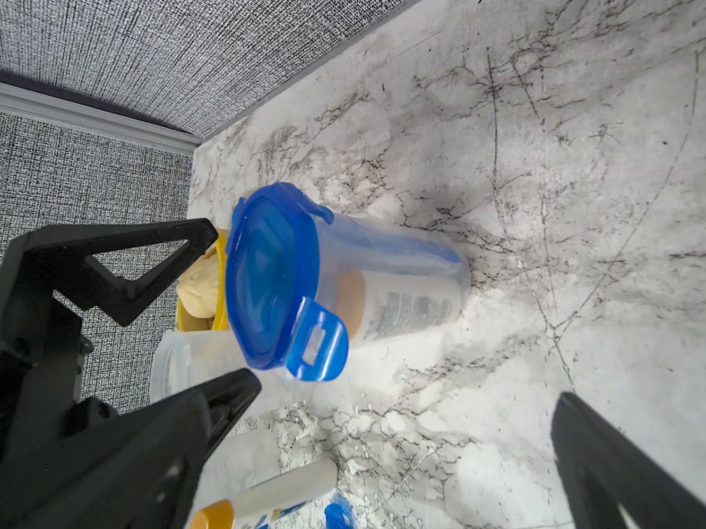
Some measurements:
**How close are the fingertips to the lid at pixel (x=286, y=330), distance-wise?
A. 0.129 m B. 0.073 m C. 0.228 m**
B

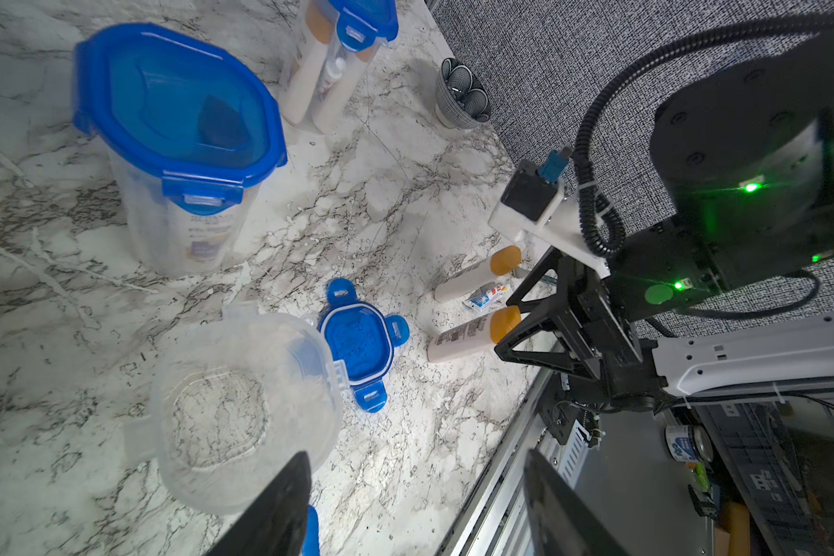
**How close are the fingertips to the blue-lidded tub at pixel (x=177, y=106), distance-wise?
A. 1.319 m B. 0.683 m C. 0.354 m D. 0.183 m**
D

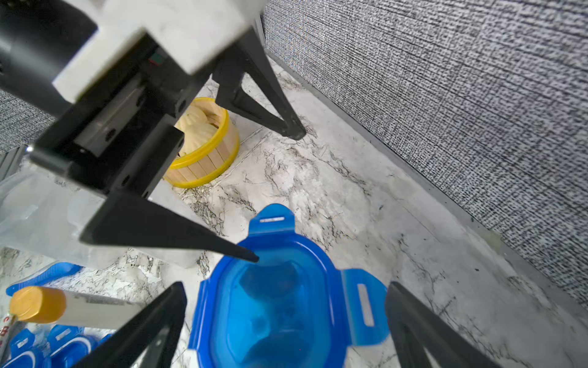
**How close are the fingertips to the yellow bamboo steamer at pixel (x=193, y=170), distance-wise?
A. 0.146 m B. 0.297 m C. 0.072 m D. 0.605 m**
B

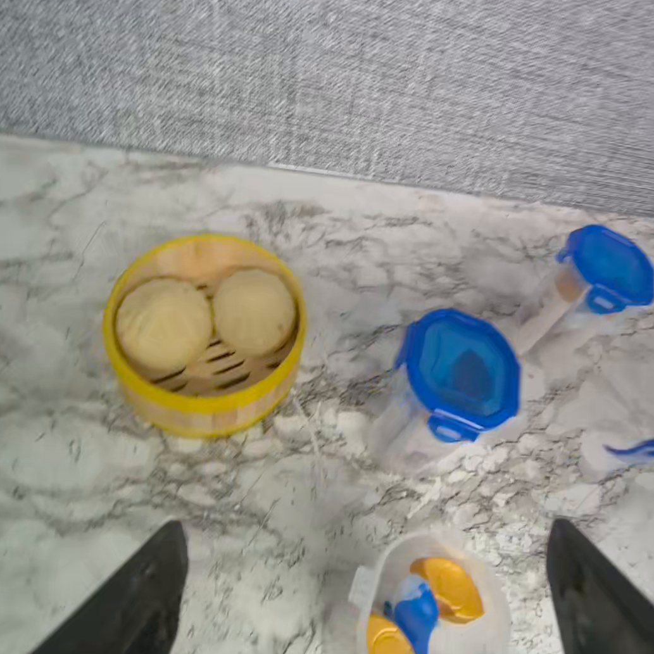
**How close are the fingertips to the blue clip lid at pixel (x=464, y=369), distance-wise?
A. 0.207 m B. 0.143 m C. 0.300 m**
A

